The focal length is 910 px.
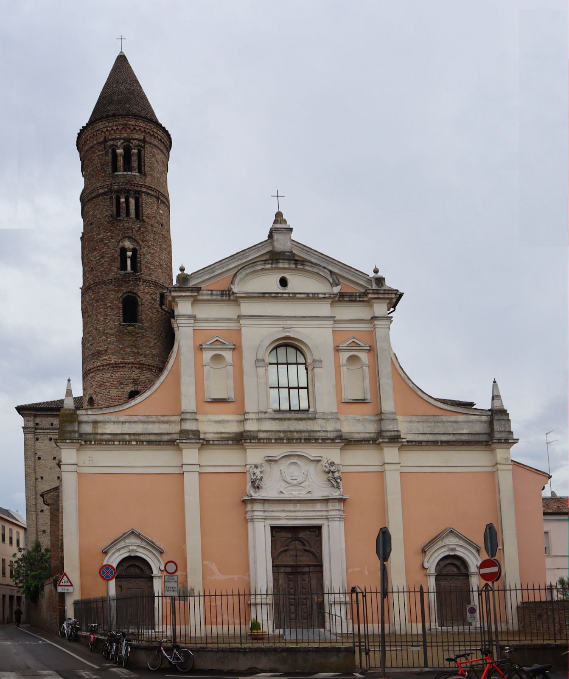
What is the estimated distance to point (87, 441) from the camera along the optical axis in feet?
91.9

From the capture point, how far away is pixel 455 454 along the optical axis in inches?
1177

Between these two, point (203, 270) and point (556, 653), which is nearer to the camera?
point (556, 653)

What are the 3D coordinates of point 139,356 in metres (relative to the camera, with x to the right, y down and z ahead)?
(-5.37, 0.62, 33.62)

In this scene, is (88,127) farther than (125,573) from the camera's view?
Yes

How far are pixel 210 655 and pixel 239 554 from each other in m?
9.36

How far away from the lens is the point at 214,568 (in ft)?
90.6

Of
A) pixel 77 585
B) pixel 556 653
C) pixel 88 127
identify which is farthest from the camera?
pixel 88 127

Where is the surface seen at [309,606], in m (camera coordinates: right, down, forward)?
(0.77, 8.11, 27.58)

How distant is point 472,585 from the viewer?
2855 centimetres

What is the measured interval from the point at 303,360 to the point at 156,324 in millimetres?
7131

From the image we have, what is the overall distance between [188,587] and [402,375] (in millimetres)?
9797

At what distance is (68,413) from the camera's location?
27906 mm

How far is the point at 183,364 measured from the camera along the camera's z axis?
29172 mm

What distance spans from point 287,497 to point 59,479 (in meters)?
20.1

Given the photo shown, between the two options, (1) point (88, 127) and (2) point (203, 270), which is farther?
(1) point (88, 127)

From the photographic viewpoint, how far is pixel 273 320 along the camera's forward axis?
30.1m

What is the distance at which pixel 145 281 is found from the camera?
34.8 meters

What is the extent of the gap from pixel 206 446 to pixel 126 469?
2.58m

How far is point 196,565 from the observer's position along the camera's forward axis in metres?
27.2

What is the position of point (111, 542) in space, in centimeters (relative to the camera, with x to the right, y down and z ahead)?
(-517, 609, 2716)

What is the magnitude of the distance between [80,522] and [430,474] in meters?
11.2

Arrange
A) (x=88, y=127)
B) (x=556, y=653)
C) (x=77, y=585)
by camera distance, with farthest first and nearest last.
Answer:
(x=88, y=127), (x=77, y=585), (x=556, y=653)
